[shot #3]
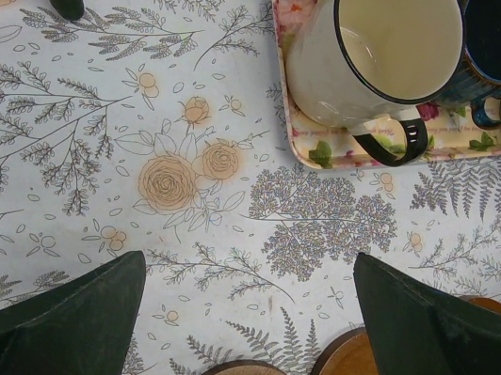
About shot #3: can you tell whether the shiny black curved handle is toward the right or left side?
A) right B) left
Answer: A
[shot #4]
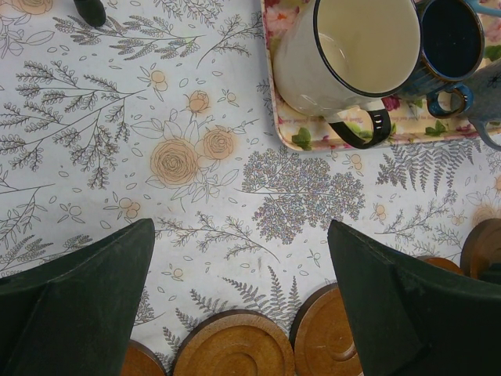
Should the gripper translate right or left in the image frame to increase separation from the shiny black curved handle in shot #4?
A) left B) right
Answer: A
